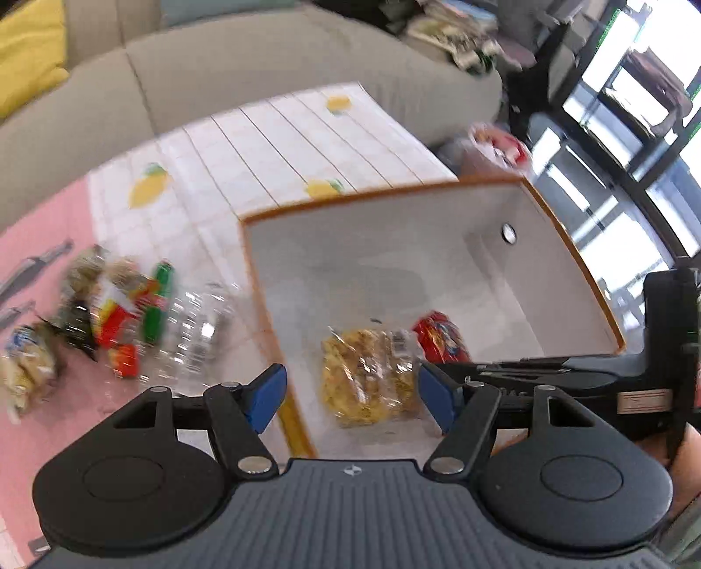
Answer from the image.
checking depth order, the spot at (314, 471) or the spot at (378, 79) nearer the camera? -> The spot at (314, 471), I think.
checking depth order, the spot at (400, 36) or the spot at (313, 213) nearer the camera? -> The spot at (313, 213), I think.
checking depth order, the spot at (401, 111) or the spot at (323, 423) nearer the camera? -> The spot at (323, 423), I think.
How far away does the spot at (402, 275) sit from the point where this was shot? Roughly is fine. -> Close to 34 centimetres.
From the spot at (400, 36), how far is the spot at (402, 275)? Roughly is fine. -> They're about 83 centimetres apart.
